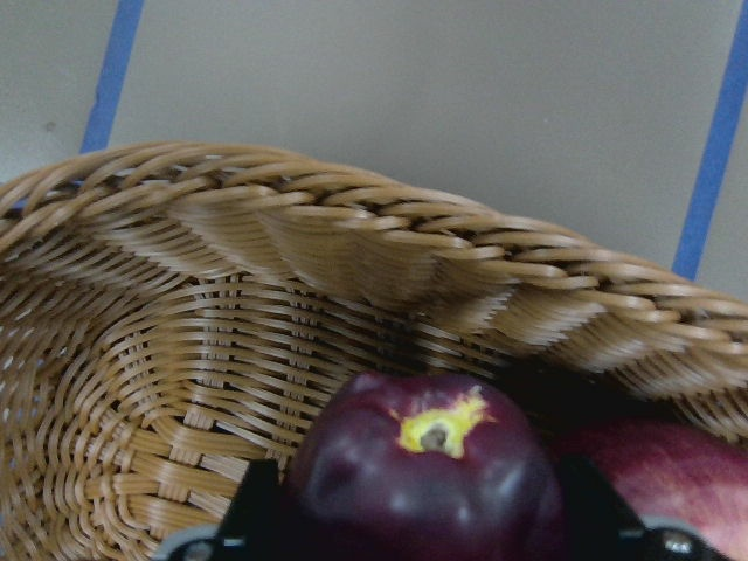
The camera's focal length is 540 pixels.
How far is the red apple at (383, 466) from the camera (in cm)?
13.7
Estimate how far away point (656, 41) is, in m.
0.209
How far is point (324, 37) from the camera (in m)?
0.213
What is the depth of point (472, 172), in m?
0.212
